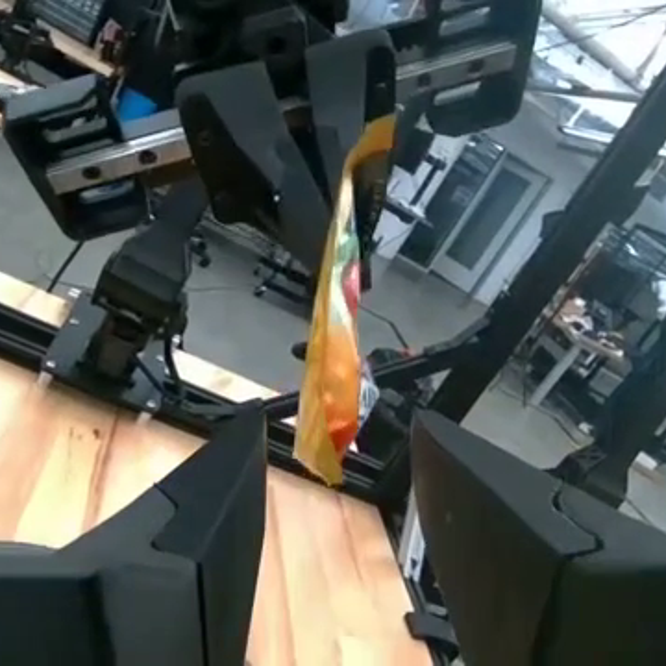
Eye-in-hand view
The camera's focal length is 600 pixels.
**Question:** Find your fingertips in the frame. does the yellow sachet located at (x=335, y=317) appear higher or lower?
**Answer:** Higher.

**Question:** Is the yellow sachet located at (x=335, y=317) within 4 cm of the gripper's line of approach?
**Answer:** Yes.

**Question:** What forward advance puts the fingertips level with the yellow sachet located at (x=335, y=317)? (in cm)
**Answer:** 0.9 cm.

